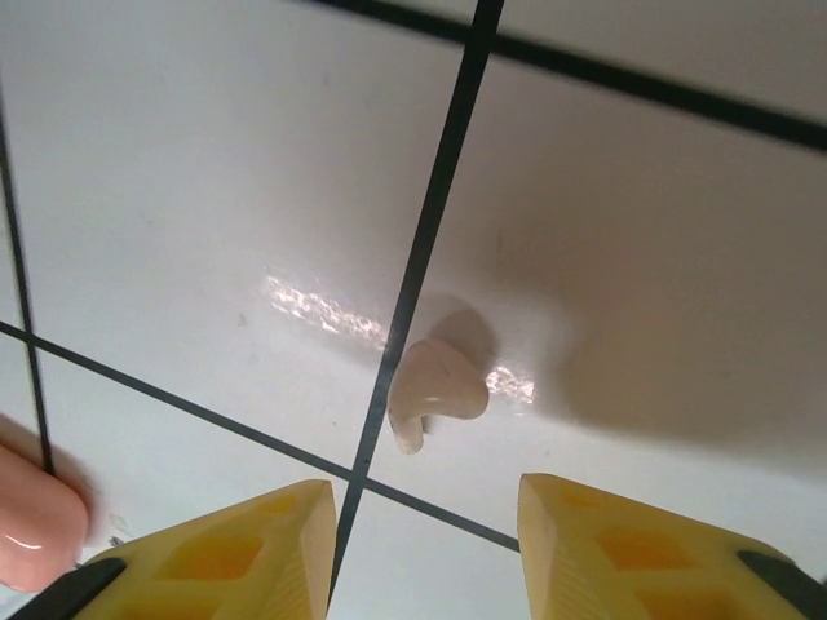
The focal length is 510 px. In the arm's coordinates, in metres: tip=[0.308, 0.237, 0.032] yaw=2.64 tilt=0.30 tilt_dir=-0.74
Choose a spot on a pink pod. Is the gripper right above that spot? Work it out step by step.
Pink pod: at (44, 517)
Where the gripper would land: (452, 433)
Gap right in the picture ≈ -0.123 m
Gap up in the picture ≈ -0.046 m
Picture right, in the arm's axes = (cos(yaw), sin(yaw)) = (cos(2.64), sin(2.64)) = (-0.877, 0.481)
Picture up, in the arm's axes = (-sin(yaw), cos(yaw)) = (-0.481, -0.877)
Move = gap right × picture right + gap up × picture up = -0.123 × (-0.877, 0.481) + (-0.046) × (-0.481, -0.877) = (0.130, -0.019) m
New position = tip + move = (0.308, 0.237) + (0.130, -0.019) = (0.438, 0.218) m
Length of the move = √(0.130² + (-0.019)²) = 0.131 m
Lined up (within 0.02 m)? 0.131 ≥ 0.02, so no
